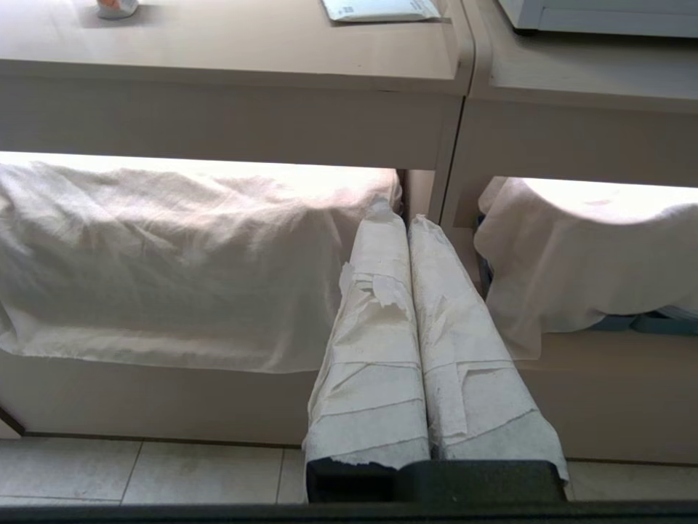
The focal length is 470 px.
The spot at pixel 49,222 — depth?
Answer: I'd say 76.5cm.
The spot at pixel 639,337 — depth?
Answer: I'd say 81.7cm.
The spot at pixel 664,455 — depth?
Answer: I'd say 100.6cm.
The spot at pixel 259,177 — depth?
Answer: I'd say 77.0cm.
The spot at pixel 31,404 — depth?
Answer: I'd say 96.8cm.
